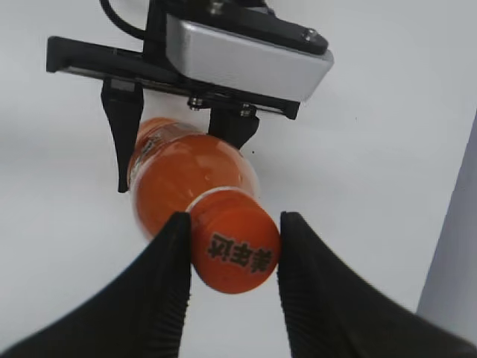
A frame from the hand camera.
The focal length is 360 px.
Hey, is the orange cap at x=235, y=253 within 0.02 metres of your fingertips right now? yep
